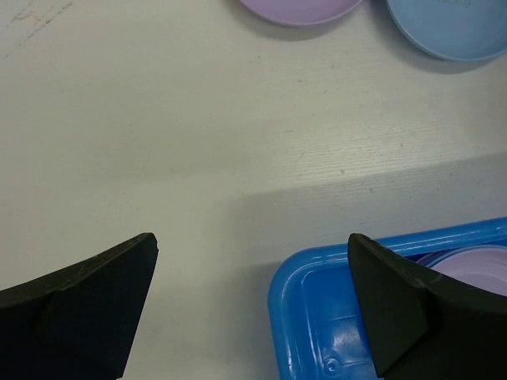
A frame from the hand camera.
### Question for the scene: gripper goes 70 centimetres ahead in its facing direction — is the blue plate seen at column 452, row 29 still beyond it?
No.

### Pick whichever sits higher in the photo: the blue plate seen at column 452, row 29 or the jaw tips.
The blue plate seen at column 452, row 29.

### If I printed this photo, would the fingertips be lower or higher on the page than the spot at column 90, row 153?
Lower.

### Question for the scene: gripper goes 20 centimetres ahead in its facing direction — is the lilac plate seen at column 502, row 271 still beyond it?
No.

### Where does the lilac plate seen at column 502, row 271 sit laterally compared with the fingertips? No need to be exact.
26 centimetres to the right.

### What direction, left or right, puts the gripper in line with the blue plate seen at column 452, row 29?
Right.

